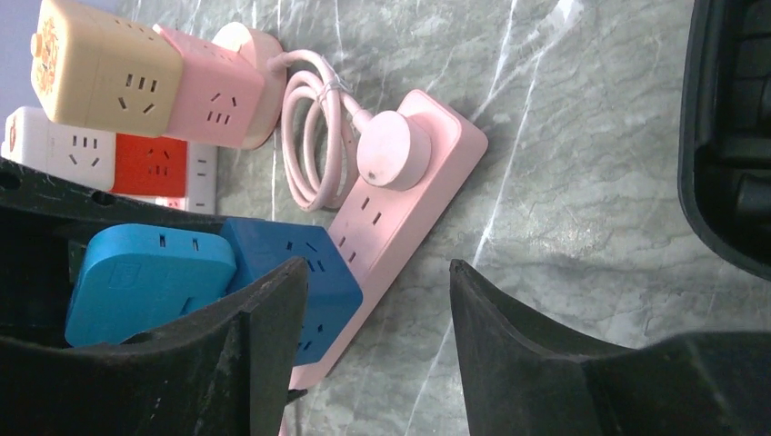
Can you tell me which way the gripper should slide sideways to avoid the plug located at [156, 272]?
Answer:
right
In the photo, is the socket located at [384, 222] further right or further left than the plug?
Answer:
right
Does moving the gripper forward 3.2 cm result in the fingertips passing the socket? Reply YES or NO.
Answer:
NO
